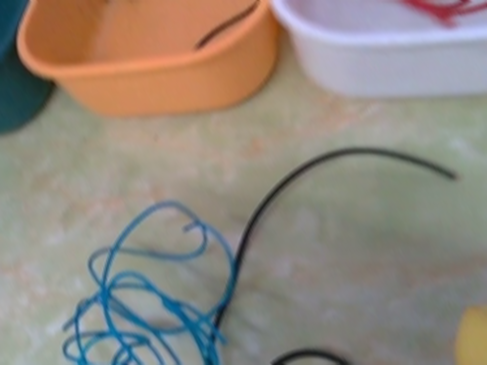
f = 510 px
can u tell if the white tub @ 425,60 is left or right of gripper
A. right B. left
A.
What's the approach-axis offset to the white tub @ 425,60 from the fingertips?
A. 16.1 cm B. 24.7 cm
A.
